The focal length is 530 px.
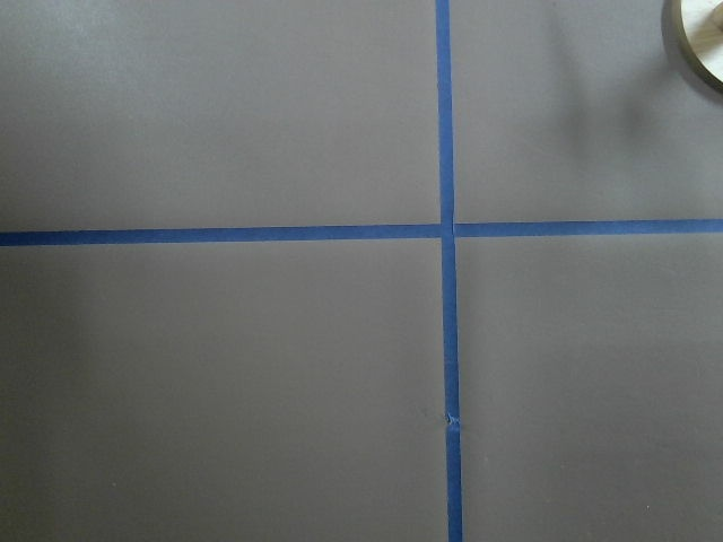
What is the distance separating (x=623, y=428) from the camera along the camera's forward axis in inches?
14.31

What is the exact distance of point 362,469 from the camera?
0.364m

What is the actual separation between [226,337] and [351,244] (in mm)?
110

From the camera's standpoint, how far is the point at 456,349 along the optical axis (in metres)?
0.367

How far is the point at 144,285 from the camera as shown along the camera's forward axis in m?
0.371

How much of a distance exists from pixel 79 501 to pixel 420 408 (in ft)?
0.808

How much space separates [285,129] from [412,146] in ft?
0.302

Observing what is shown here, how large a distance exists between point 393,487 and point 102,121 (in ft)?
1.088

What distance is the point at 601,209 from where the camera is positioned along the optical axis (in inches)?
14.60

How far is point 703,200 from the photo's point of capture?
0.371m

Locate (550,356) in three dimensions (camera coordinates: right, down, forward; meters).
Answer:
(0.131, 0.057, 0.366)

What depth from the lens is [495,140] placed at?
0.374m

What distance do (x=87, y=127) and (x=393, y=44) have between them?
8.98 inches

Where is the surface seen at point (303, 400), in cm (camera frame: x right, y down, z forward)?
(-4.1, 8.8, 36.6)

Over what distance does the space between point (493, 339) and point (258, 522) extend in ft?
0.677

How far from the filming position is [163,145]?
1.234ft

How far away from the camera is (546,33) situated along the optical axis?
1.239 ft

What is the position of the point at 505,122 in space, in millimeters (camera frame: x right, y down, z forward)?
(102, -108, 375)
